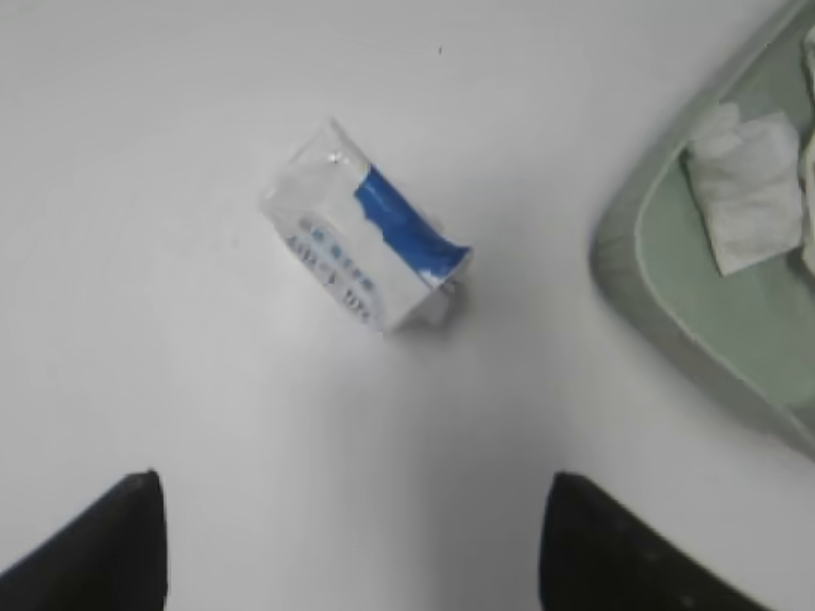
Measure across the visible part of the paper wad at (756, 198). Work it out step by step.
Actual size: about 6.8 cm
Opposite edges: (724, 102), (776, 256)
Apparent size = sqrt((776 - 724)^2 + (256 - 102)^2) = 163 px
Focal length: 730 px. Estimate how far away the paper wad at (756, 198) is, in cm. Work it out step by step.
Depth = focal length * actual size / apparent size = 730 * 6.8 / 163 = 30.5 cm
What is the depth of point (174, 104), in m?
0.344
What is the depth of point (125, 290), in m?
0.347
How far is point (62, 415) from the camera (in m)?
0.349
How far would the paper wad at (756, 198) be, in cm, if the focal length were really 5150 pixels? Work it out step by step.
Depth = focal length * actual size / apparent size = 5150 * 6.8 / 163 = 214.8 cm
